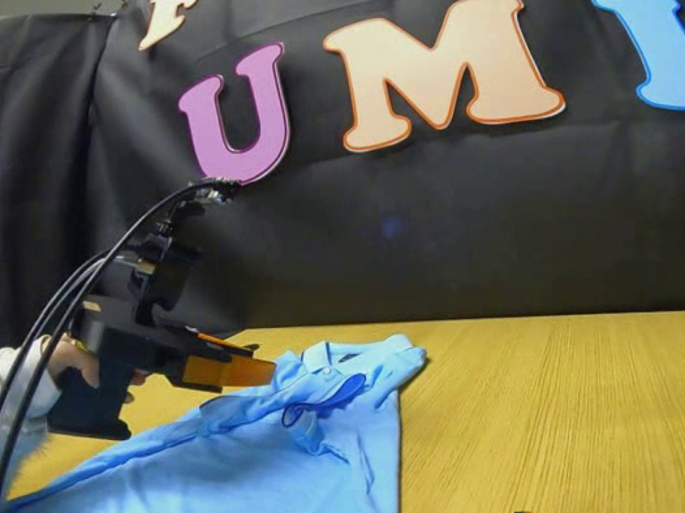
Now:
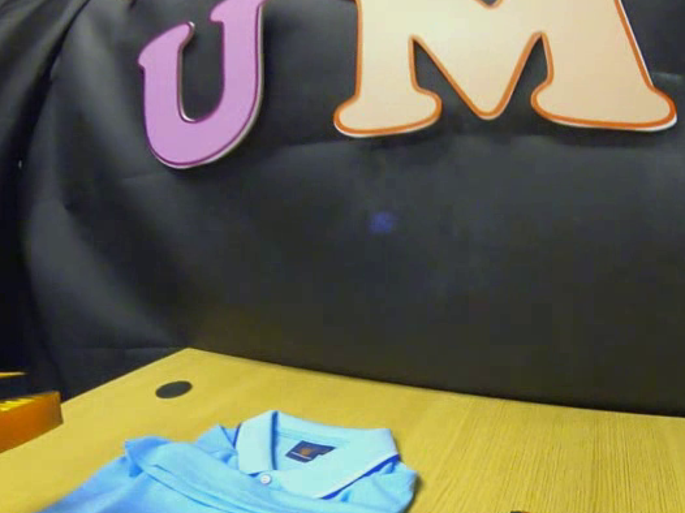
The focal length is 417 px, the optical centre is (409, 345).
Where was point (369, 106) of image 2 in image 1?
[364, 130]
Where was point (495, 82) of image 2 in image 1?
[442, 103]
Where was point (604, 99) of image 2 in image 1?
[514, 102]
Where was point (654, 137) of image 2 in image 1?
[553, 120]
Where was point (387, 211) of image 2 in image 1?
[387, 199]
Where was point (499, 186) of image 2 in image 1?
[457, 172]
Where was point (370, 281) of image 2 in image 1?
[383, 248]
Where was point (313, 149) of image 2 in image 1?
[330, 163]
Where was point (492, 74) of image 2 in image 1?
[439, 98]
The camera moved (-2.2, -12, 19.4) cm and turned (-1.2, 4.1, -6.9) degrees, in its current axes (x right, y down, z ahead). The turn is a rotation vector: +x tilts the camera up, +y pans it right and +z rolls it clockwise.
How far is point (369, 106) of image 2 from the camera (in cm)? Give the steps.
In image 1: (364, 130)
Lens distortion: too large to triangulate
Depth ≈ 38.0 cm
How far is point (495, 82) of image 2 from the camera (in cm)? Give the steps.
In image 1: (442, 103)
Lens distortion: too large to triangulate
Depth ≈ 32.9 cm
